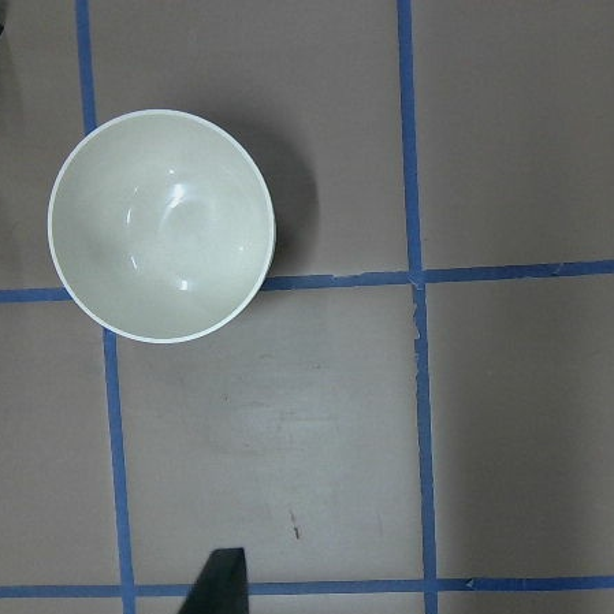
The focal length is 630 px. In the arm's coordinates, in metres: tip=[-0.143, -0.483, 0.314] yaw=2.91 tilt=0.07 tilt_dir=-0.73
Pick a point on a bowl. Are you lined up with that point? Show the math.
Bowl: pixel (160, 218)
Spot straight below the gripper: (429, 375)
Gap right in the picture ≈ -0.201 m
Gap up in the picture ≈ 0.119 m
Picture right, in the arm's axes = (cos(yaw), sin(yaw)) = (cos(2.91), sin(2.91)) = (-0.973, 0.230)
Picture up, in the arm's axes = (-sin(yaw), cos(yaw)) = (-0.230, -0.973)
Move = gap right × picture right + gap up × picture up = -0.201 × (-0.973, 0.230) + 0.119 × (-0.230, -0.973) = (0.168, -0.162) m
Target = tip + move = (-0.143, -0.483) + (0.168, -0.162) = (0.025, -0.645) m
Length of the move = √(0.168² + (-0.162)²) = 0.233 m
Lined up (within 0.02 m)? 0.233 ≥ 0.02, so no
